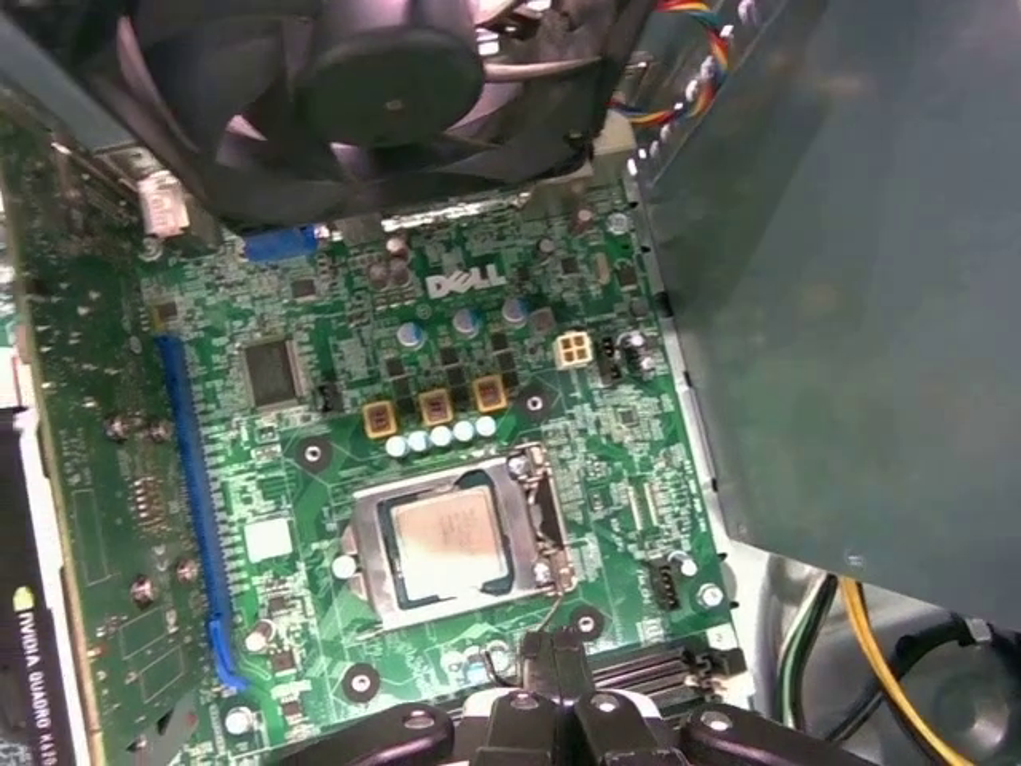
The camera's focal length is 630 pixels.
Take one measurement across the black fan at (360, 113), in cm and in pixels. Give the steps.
Real size ≈ 9.8 cm
Edge pixels: (115, 113), (603, 113)
Size in the image = 603 - 115 = 488 px
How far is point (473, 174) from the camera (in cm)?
16.7
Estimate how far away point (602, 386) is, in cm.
21.9
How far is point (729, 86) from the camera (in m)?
0.160
